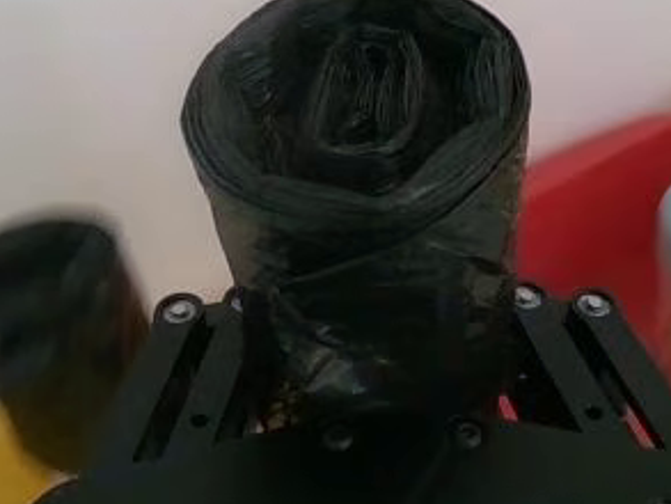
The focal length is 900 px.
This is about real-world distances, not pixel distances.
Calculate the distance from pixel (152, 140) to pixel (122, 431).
About 6.6 in.
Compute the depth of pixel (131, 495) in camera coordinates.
The depth is 4.5 in.
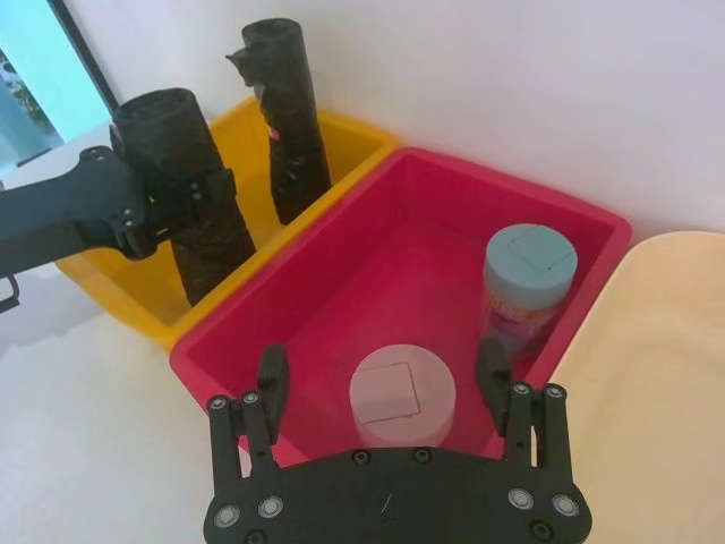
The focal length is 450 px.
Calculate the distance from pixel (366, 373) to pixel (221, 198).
About 6.2 in.
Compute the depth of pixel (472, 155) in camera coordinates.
The depth is 13.6 in.
